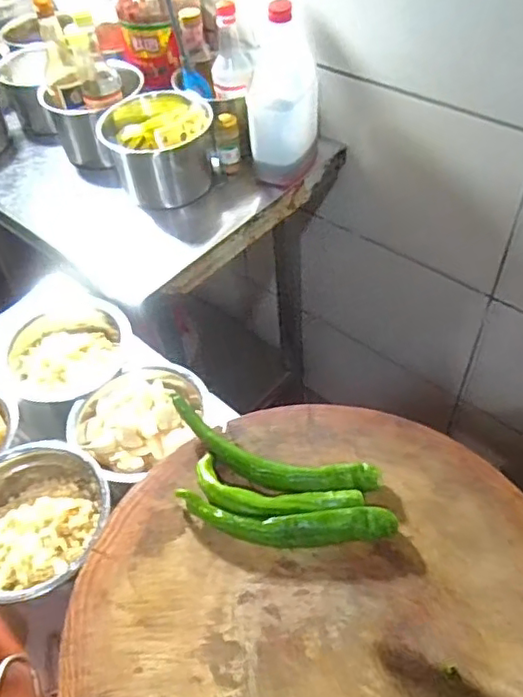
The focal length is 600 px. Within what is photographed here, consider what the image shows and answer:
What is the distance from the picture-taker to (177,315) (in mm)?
1240

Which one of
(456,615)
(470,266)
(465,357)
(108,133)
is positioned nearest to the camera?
(456,615)

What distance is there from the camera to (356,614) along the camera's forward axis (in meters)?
0.473

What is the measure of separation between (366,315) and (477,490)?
80.6 centimetres

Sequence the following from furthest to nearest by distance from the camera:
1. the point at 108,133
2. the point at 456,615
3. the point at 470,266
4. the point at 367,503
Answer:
1. the point at 470,266
2. the point at 108,133
3. the point at 367,503
4. the point at 456,615

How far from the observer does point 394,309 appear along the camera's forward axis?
1242 mm

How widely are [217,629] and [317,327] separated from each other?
39.00 inches

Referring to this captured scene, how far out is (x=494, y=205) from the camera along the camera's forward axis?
93.1 centimetres

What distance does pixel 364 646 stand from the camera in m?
0.460

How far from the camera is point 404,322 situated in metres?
1.250

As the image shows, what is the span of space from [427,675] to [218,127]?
0.812m

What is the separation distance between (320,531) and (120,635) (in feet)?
0.585

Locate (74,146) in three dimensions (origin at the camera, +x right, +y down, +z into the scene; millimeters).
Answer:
(-325, -351, 1042)

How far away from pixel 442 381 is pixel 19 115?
3.274 feet

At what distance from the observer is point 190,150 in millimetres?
934

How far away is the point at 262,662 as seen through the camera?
0.455m

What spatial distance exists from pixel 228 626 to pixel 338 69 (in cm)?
83.5

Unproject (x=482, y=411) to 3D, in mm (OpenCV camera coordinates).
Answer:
(451, 129, 1235)

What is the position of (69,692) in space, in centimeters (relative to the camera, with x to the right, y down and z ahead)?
(-14.3, 25.6, 44.5)

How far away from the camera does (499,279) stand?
1019mm

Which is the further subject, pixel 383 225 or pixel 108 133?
pixel 383 225

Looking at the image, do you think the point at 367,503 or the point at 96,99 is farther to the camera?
the point at 96,99
